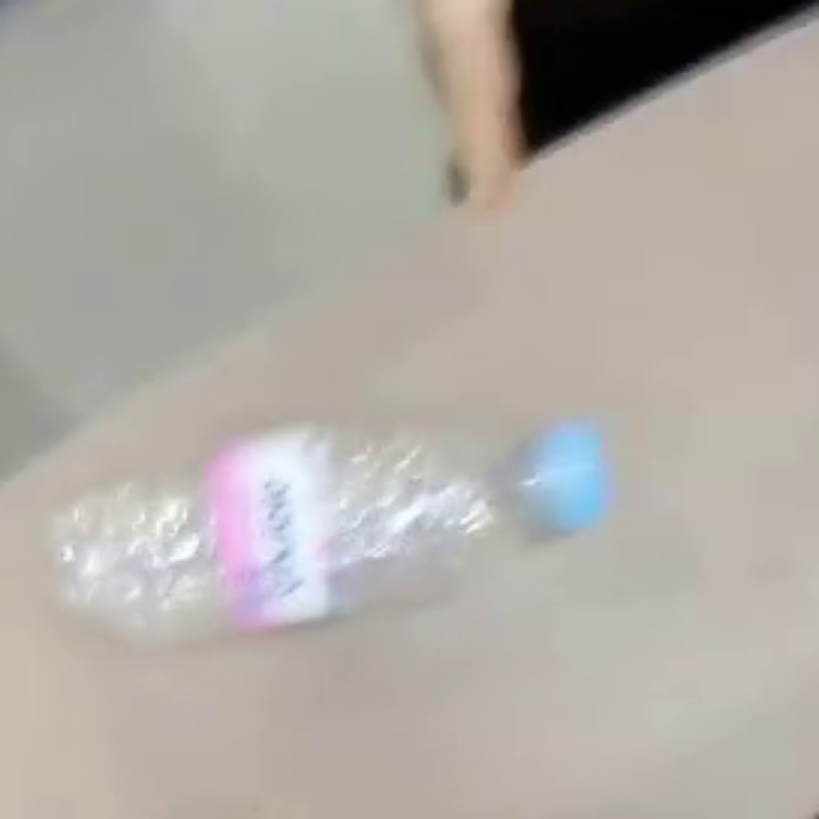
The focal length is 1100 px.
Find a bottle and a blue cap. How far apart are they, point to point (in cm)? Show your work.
Bottle: pixel (311, 525), depth: about 31.7 cm
Blue cap: pixel (567, 483), depth: about 32.3 cm
Offset across the image: about 7.6 cm
Depth offset = 32.3 - 31.7 = 0.6 cm
Straight-line distance = sqrt(offset across the image^2 + depth offset^2) = sqrt(7.6^2 + 0.6^2) = 7.6 cm
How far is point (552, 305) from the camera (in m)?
0.375
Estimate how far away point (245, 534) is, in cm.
31.5
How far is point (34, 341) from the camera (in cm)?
133.8
